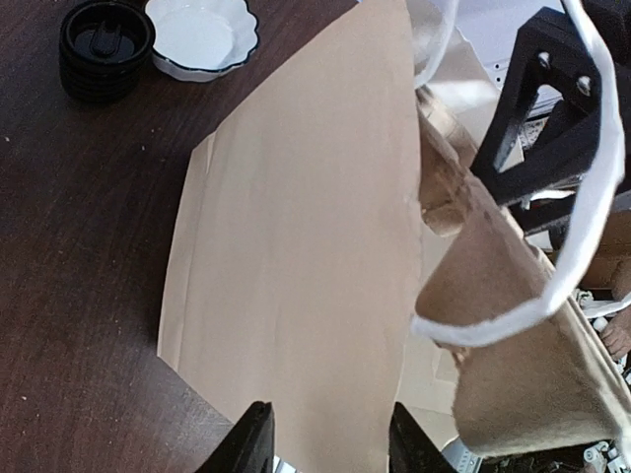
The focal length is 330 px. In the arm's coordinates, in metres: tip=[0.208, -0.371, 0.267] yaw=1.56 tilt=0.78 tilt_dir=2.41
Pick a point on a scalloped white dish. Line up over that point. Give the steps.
Scalloped white dish: at (207, 38)
Where the gripper would land: (327, 418)
Error right in the image: about -0.016 m
Error up in the image: about 0.329 m
Image right, in the arm's axes = (cos(yaw), sin(yaw)) = (cos(1.56), sin(1.56)) = (0.011, 1.000)
Image up, in the arm's axes = (-sin(yaw), cos(yaw)) = (-1.000, 0.011)
Move = error right * image right + error up * image up = -0.016 * (0.011, 1.000) + 0.329 * (-1.000, 0.011) = (-0.329, -0.012) m
New position = tip + move = (0.208, -0.371) + (-0.329, -0.012) = (-0.121, -0.383) m
Distance to move = sqrt((-0.329)^2 + (-0.012)^2) = 0.329 m
Lined up before moving (within 0.02 m)? 0.329 >= 0.02, so no
